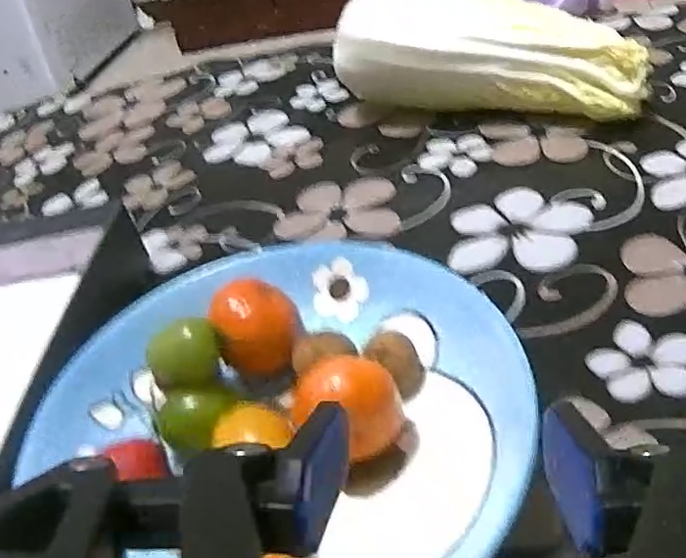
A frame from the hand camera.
The camera's distance to the fruit-filled blue plate at (483,326) comes out to 10.7 inches.
Between the fruit-filled blue plate at (483,326) and point (432,69), the distance is 8.5 inches.
The depth gap between point (444,458) and the farther point (432,69) is 6.9 inches.
The camera is separated from point (222,395) by 11.0 inches.
Relative to the camera, point (604,302) sits at a depth of 12.0 inches.
Between point (176,300) and point (498,406), the nearer to the camera turns out to be point (498,406).
